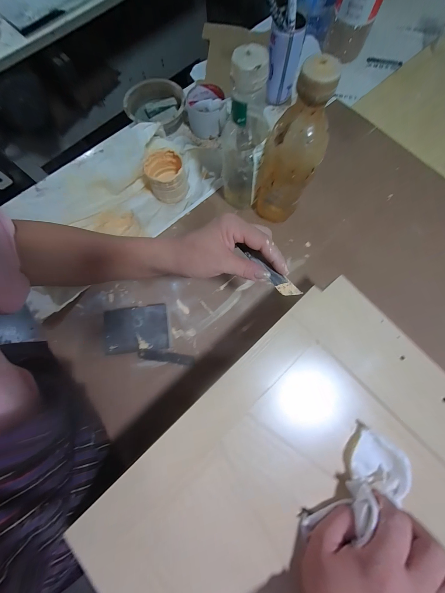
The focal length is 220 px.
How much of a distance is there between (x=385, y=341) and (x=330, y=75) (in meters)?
0.297

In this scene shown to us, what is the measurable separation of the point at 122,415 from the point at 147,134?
0.463 metres

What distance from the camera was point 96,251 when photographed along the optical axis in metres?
0.253

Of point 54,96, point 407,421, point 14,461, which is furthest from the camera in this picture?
point 54,96

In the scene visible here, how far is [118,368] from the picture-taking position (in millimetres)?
356

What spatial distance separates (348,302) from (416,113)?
492 mm

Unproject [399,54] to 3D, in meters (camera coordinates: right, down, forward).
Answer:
(0.423, -0.578, 0.523)

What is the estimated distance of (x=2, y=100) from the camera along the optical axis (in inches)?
25.45

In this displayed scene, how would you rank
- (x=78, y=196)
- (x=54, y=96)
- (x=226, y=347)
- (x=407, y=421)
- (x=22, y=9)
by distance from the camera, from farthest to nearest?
(x=54, y=96) → (x=22, y=9) → (x=78, y=196) → (x=226, y=347) → (x=407, y=421)

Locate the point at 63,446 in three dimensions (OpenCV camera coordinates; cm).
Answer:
(-16.4, 15.4, 22.5)

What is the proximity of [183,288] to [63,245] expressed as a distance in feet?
0.584

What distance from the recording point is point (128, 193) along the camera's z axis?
0.437 m

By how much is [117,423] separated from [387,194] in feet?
2.003

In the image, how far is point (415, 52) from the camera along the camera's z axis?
52.1cm

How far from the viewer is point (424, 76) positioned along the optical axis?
0.474 m

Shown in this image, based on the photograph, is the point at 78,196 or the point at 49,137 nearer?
the point at 78,196

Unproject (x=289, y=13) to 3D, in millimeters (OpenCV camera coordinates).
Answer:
(120, -506, 391)

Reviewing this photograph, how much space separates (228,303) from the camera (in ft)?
1.229

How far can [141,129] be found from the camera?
37.9cm

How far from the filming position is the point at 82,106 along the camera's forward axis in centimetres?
99.7

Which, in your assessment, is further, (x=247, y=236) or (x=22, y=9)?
(x=22, y=9)

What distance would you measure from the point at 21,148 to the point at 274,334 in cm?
139.6

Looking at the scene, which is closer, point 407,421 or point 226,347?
point 407,421
